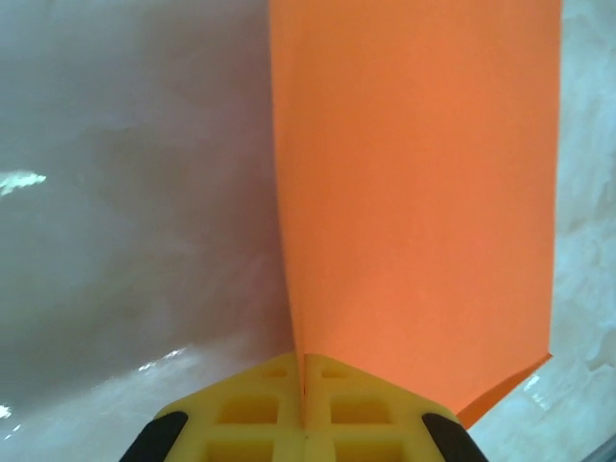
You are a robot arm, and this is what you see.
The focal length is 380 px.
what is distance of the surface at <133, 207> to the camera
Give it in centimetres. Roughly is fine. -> 10 cm
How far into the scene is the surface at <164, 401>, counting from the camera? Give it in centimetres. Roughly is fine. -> 11 cm
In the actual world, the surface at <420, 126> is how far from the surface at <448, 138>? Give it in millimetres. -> 14 mm
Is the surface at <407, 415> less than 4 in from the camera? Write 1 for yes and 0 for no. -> 1
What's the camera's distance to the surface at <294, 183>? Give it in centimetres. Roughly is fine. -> 12 cm
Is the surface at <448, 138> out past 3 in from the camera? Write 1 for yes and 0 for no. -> 1
